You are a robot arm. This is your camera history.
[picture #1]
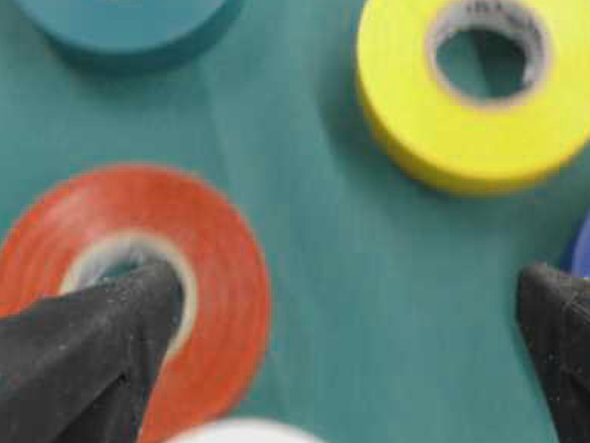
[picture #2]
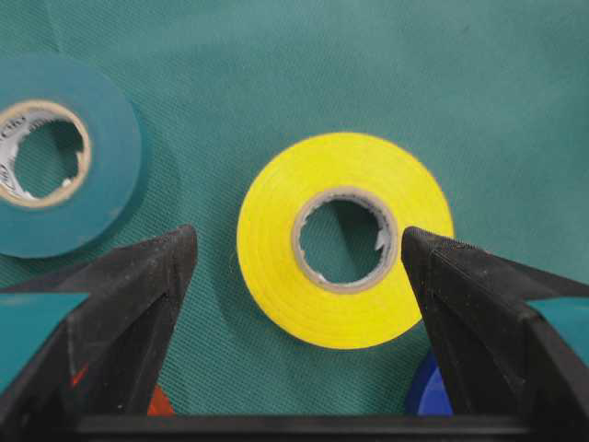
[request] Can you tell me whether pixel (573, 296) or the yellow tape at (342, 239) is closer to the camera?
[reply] Pixel (573, 296)
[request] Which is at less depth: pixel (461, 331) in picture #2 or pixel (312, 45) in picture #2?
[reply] Pixel (461, 331) in picture #2
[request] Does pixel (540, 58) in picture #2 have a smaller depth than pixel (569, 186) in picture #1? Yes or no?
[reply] Yes
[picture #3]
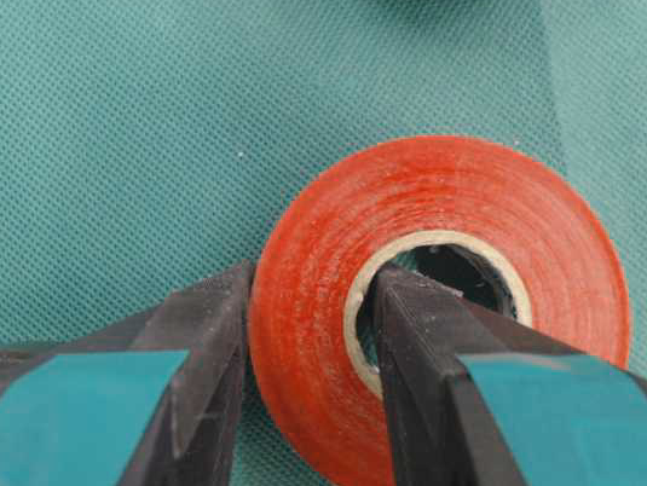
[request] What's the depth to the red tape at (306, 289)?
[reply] Around 150 millimeters
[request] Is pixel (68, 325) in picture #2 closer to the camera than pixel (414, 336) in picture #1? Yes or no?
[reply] Yes
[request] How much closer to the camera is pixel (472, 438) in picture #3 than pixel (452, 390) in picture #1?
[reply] 192 millimeters
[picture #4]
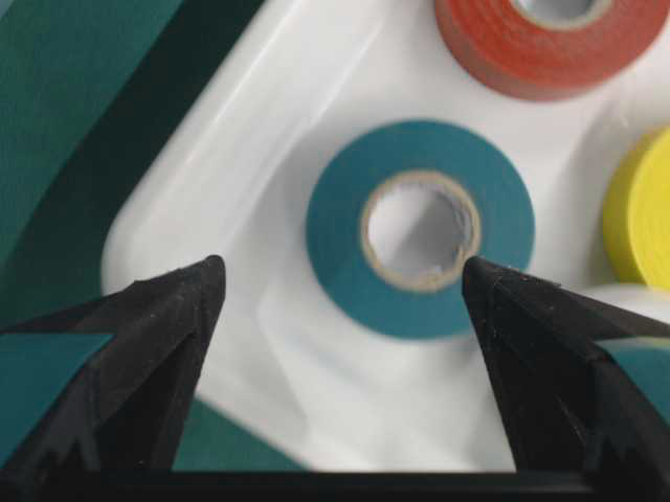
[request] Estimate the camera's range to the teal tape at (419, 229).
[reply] Around 220 millimeters
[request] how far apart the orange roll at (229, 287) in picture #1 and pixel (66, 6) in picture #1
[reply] Around 94 millimeters
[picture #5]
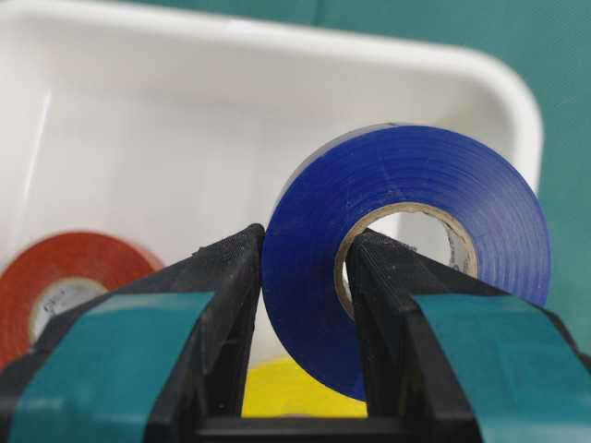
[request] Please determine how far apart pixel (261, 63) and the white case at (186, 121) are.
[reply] Around 50 millimeters
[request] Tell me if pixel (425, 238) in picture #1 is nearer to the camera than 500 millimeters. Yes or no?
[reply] Yes
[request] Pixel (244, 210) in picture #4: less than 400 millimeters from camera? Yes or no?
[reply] Yes
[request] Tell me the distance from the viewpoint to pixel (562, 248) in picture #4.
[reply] Around 222 millimeters
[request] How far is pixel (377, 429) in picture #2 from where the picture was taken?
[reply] Around 69 millimeters
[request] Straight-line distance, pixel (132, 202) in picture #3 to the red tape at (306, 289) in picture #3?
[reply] Around 43 millimeters
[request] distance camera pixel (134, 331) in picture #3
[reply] Around 101 millimeters
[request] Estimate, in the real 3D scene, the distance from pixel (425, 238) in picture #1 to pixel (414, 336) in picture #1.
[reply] Around 29 millimeters
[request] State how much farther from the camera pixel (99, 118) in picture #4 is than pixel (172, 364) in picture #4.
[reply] Around 94 millimeters
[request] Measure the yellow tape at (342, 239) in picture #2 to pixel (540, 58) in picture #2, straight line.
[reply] Around 104 millimeters
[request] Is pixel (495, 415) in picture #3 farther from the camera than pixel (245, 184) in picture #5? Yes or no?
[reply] No
